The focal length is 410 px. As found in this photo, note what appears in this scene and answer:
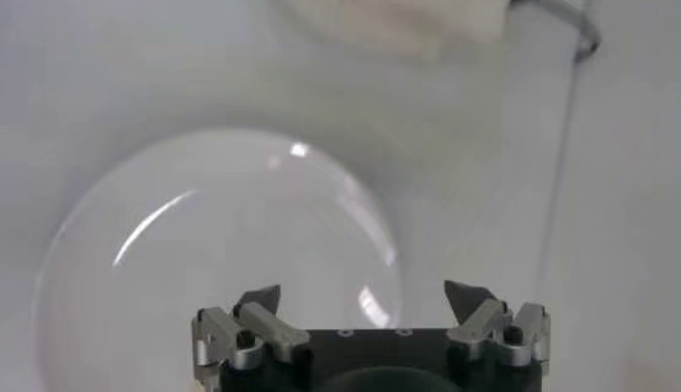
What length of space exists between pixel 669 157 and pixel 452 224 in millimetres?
377

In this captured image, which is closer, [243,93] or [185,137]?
[185,137]

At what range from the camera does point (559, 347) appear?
1.664ft

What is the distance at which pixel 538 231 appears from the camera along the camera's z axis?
0.50 meters

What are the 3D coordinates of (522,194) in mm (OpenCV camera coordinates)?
(222, -2, 488)

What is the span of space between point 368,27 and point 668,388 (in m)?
0.66

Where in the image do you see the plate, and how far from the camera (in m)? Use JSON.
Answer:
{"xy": [134, 285], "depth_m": 0.349}

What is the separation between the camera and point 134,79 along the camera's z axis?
13.93 inches

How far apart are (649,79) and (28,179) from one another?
0.74m

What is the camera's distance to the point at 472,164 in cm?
46.5

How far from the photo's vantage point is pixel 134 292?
1.145ft

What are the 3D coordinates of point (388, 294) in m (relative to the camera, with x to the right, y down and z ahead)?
(0.050, 0.100, 0.416)

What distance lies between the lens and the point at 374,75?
1.397ft

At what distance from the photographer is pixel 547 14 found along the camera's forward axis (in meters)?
0.50

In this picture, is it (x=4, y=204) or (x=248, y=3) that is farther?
(x=248, y=3)

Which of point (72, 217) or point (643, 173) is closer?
point (72, 217)

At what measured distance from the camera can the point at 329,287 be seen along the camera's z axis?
1.329 ft

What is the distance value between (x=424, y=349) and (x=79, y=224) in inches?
11.68
